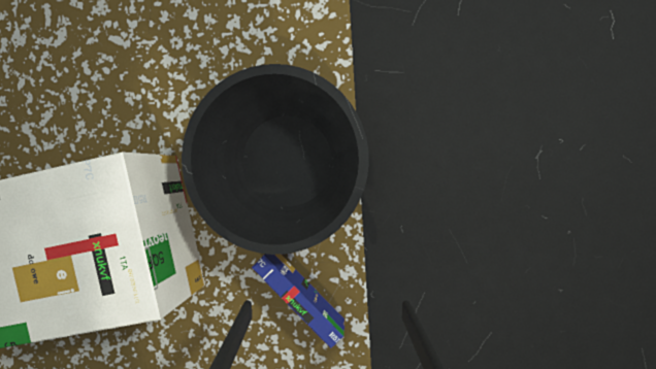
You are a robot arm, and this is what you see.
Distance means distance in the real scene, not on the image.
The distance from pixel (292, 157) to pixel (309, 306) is 83 mm.
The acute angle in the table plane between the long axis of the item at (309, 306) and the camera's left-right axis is 45 deg.
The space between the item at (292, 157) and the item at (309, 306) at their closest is 10 mm.
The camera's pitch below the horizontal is 85 deg.
